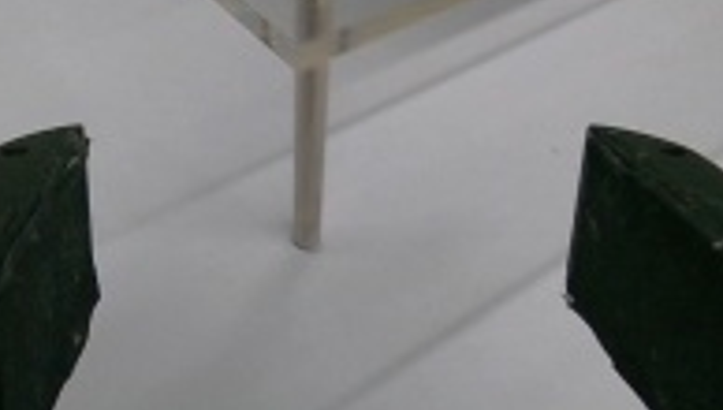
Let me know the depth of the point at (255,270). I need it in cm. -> approx. 16.9 centimetres
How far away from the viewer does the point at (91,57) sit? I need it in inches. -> approx. 7.6 inches
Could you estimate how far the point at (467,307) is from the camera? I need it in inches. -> approx. 6.9 inches
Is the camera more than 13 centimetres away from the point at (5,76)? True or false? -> true
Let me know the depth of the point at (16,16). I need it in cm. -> approx. 19.5 centimetres
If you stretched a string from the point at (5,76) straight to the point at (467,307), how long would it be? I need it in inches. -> approx. 4.7 inches
